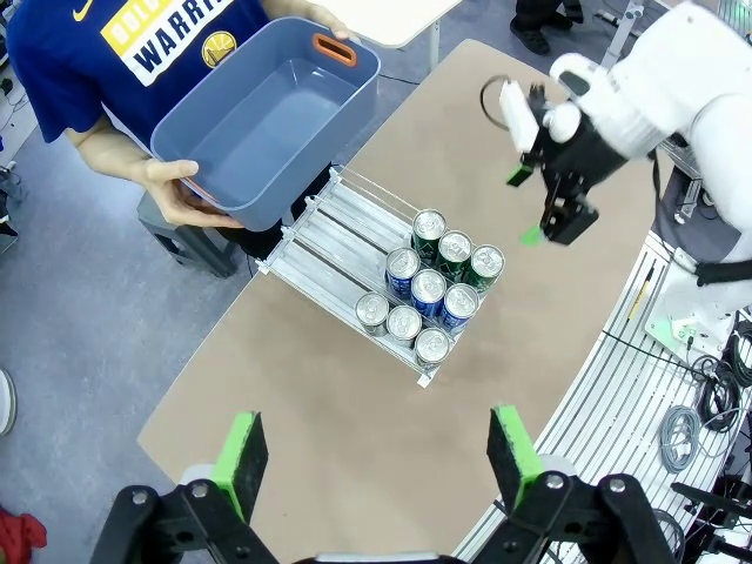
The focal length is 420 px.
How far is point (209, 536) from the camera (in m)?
0.080
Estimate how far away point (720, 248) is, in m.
1.623
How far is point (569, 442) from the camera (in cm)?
78.2
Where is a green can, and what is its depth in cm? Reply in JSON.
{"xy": [455, 246], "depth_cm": 62.4}
